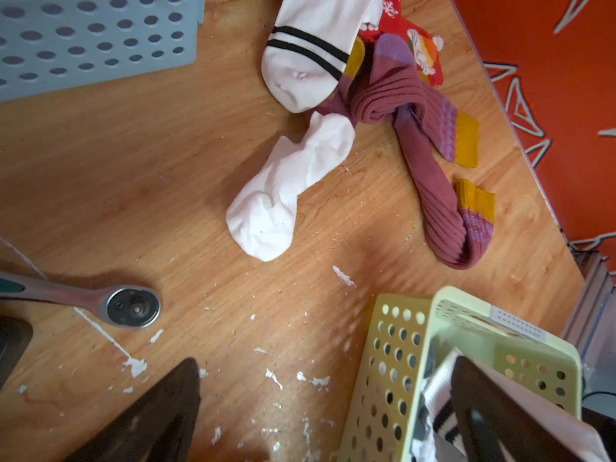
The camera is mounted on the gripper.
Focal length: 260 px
Prompt: Does the white sock @ [261, 212] sit on the left-hand side of the gripper in this picture? True or false?
Response: true

Prompt: Gripper needs to go left or right to reach the blue basket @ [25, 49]?
Response: left

Prompt: How far ahead of the fingertips is the white sock @ [261, 212], measured along the gripper's pointing direction? No need to be exact.
Response: 125 millimeters

Prompt: How far away from the viewer does the blue basket sit? No need to be exact.
Response: 141 millimeters

